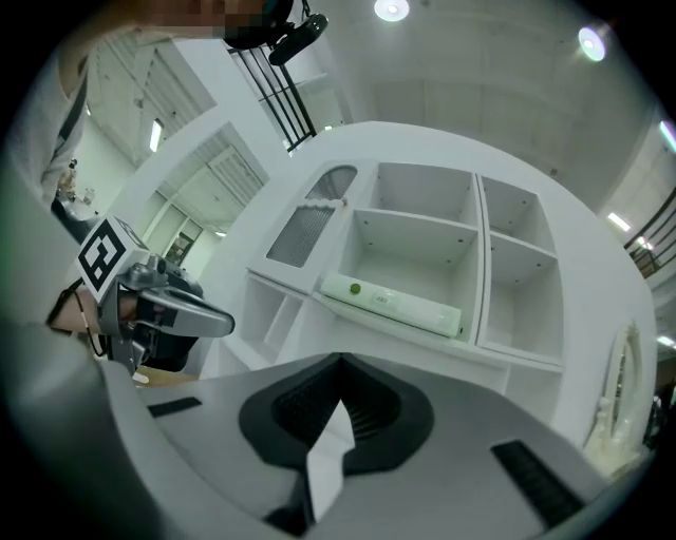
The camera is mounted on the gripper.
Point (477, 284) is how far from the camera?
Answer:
Estimated at 11.9 in.
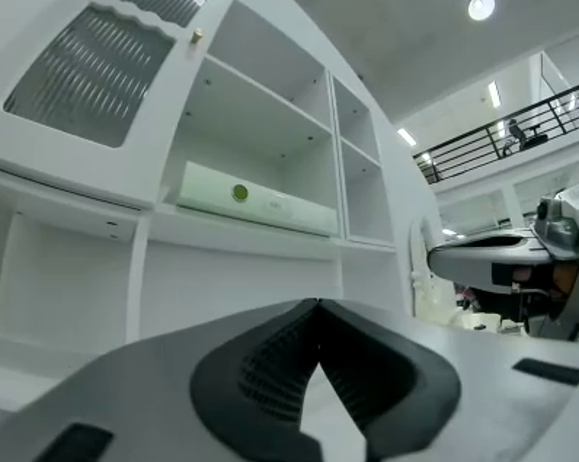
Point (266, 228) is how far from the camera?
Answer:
Estimated at 15.2 in.
